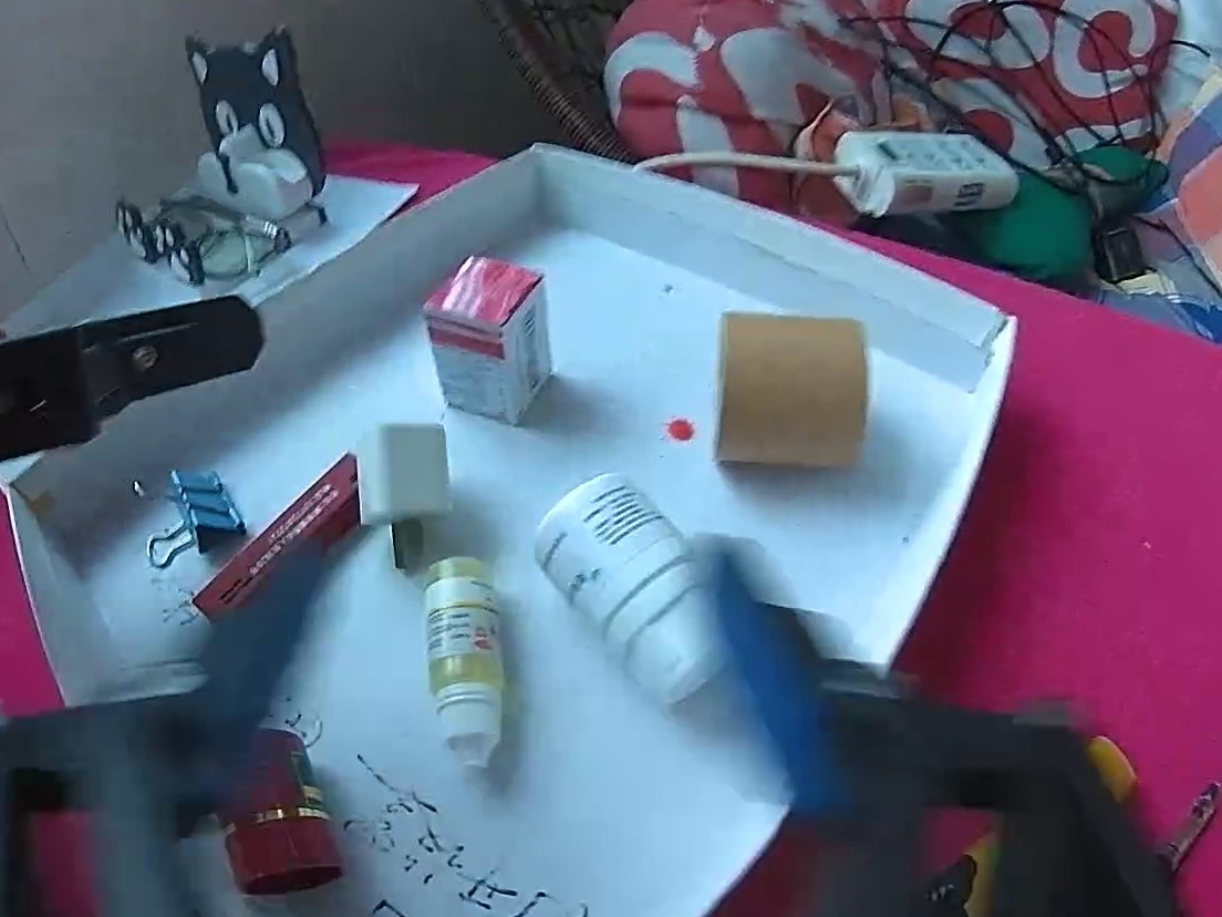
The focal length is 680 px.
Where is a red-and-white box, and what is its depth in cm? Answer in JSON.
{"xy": [490, 336], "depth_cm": 22.6}
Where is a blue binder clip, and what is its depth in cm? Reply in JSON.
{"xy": [203, 507], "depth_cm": 22.6}
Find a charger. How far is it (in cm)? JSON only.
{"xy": [402, 473], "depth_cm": 21.0}
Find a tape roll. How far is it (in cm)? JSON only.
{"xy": [789, 387], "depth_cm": 19.5}
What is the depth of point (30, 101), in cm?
34.2
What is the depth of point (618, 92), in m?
0.41
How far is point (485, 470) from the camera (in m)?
0.24
